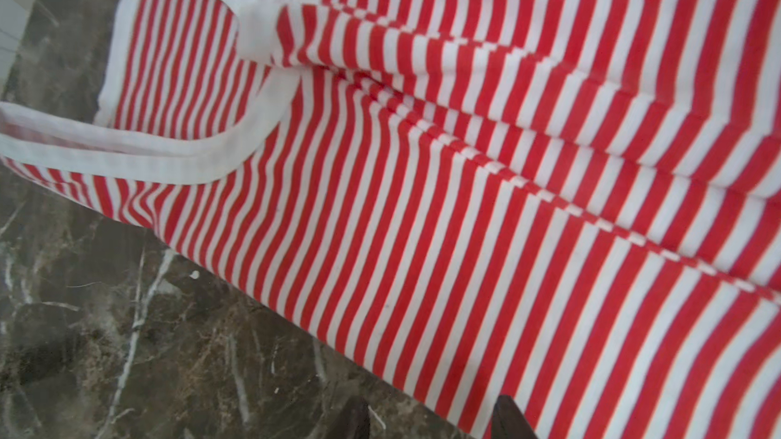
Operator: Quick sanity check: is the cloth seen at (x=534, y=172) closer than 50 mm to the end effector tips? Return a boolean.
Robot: false
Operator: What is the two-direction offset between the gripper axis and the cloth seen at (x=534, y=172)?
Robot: right by 37 mm / up by 58 mm
